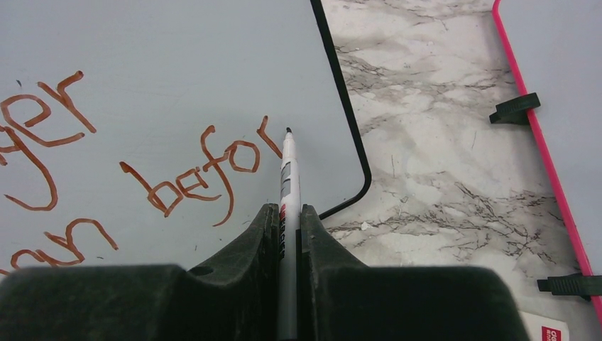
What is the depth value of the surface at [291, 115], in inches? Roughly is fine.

8 inches

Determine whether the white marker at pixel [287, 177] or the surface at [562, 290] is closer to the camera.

the white marker at pixel [287, 177]

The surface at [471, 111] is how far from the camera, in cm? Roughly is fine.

30 centimetres

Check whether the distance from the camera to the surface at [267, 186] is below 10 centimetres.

no

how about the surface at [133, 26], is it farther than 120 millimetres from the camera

yes

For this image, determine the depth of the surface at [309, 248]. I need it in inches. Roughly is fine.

4 inches

